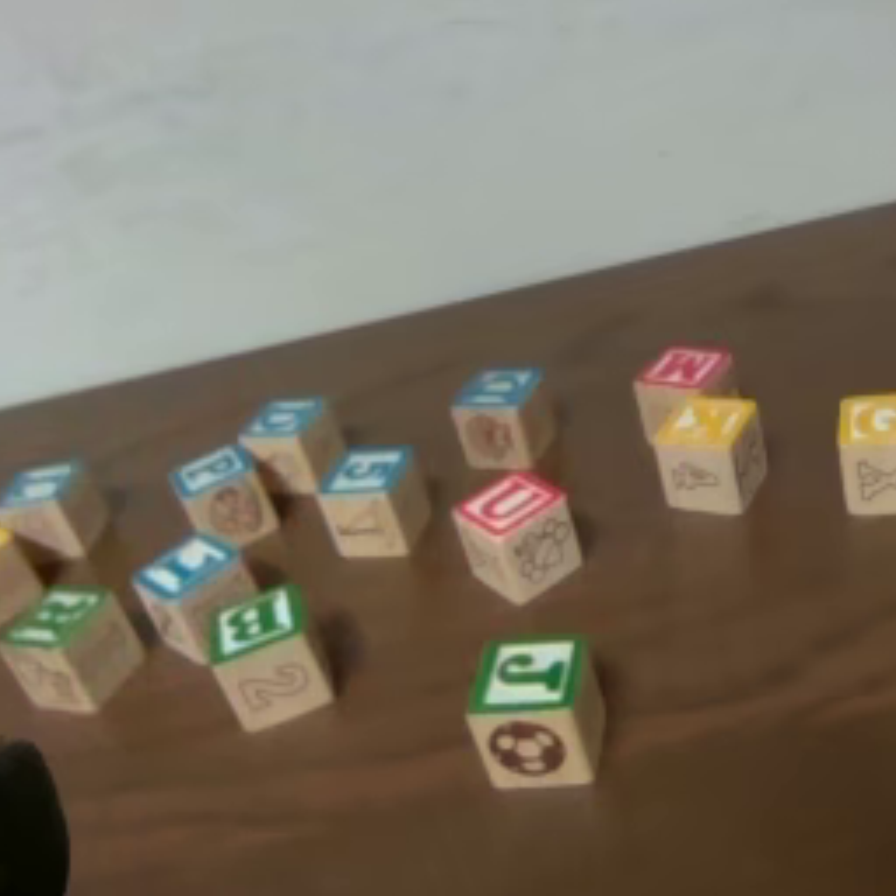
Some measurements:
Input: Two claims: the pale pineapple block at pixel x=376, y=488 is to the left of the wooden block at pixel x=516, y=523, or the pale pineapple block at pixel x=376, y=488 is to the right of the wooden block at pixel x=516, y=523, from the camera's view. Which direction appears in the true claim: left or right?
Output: left
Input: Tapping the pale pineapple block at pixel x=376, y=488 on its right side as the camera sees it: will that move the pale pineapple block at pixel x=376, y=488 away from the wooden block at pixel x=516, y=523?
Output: yes
